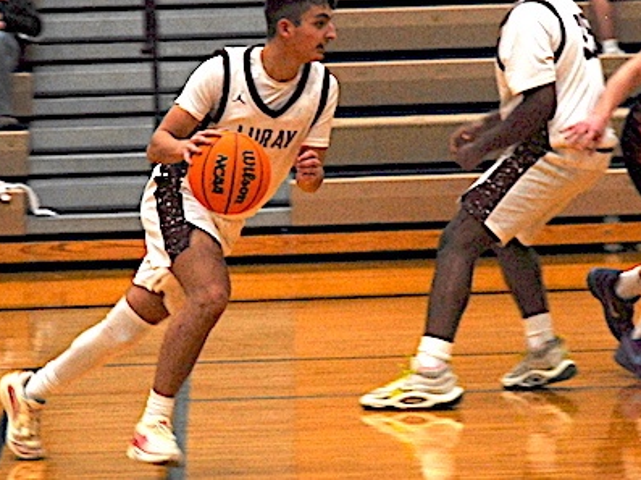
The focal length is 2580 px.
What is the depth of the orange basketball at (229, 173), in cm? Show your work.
Edges: (229, 131), (229, 216)
Physical span ≈ 23.9 cm
Span in the image = 216 - 131 = 85 px
Depth = focal length * physical span / span in the image = 2580 * 23.9 / 85 = 725.4 cm
